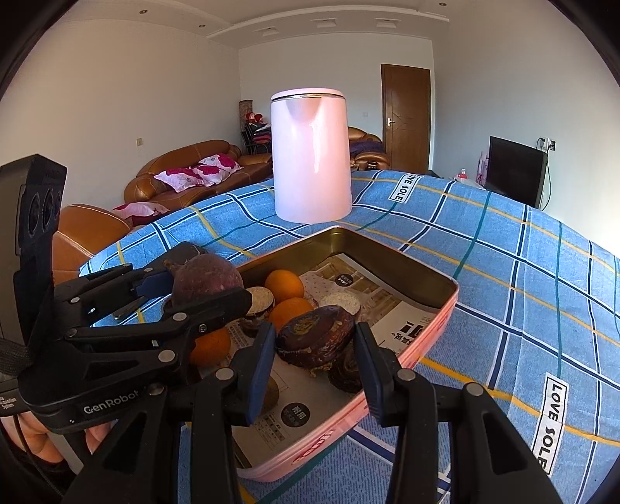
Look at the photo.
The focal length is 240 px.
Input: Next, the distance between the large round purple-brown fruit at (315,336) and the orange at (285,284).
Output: ~98 mm
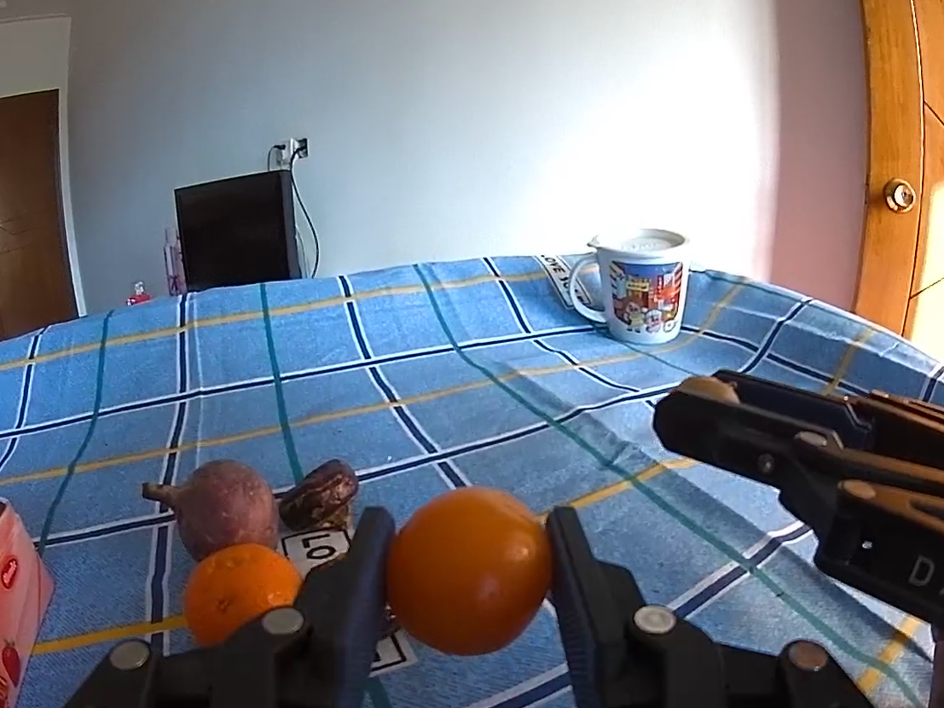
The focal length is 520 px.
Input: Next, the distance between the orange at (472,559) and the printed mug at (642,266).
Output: ~398 mm
